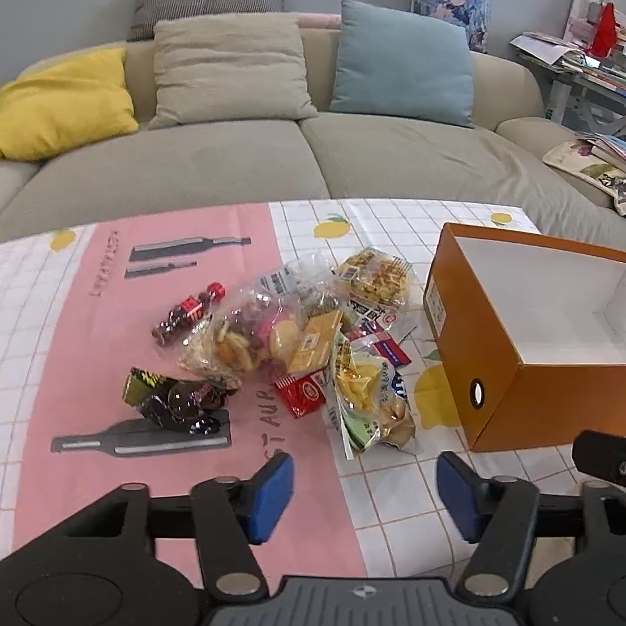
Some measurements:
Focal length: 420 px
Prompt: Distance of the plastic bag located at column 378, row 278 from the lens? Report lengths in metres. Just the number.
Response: 0.484

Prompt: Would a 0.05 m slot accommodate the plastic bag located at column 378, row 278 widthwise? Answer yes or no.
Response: no

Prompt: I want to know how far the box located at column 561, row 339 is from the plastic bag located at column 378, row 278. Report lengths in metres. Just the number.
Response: 0.250

